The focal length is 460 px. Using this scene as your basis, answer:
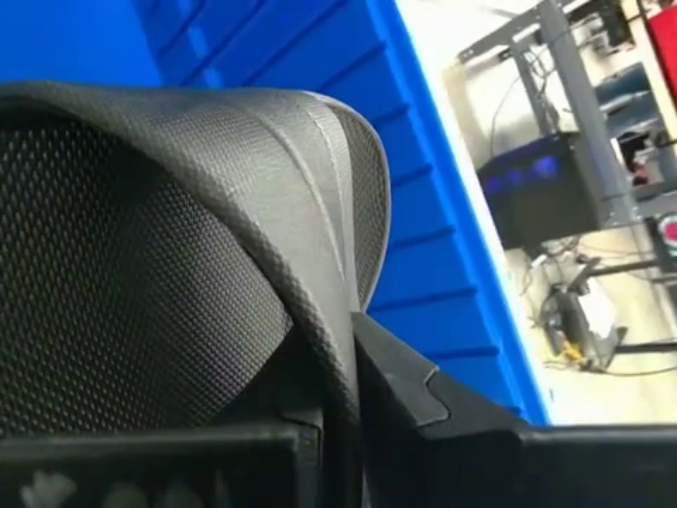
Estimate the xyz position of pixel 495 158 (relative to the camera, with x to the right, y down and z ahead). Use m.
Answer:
(0.869, -0.531, 2.636)

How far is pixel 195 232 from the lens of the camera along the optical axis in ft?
0.41

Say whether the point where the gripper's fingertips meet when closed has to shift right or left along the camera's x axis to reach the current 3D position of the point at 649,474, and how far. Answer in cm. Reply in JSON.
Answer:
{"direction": "right", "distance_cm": 2.3}

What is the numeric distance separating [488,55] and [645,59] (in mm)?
996

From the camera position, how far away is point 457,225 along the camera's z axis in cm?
23.5

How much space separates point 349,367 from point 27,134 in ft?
0.28

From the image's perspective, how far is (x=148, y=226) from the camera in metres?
0.12

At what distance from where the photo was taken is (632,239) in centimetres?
342.5

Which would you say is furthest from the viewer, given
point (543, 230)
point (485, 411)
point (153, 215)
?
point (543, 230)

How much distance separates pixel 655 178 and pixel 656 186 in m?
0.05

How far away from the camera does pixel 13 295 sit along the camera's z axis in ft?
0.33

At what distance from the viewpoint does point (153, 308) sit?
124mm

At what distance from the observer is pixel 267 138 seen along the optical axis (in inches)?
3.80

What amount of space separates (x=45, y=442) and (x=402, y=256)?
23.0 cm

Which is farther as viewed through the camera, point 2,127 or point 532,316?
point 532,316

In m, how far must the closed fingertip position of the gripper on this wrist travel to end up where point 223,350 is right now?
0.04

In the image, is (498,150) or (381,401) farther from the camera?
(498,150)

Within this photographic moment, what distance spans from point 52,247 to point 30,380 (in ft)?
0.11

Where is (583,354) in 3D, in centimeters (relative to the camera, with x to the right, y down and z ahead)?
(148.5, 61.5, 292.7)

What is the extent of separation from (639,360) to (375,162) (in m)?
3.70

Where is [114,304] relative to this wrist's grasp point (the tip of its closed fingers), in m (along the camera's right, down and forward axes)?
(-0.061, -0.004, 0.008)

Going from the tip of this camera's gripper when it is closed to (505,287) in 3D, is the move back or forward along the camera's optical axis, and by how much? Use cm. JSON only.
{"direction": "forward", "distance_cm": 12.4}

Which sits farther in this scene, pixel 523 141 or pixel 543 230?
pixel 523 141

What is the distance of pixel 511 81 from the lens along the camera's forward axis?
10.453 ft

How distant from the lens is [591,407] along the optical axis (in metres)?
2.94

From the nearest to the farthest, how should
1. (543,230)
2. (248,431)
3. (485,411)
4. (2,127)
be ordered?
(248,431) → (485,411) → (2,127) → (543,230)

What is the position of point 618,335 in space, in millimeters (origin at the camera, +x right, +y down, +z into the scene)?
(1844, 536, 3190)
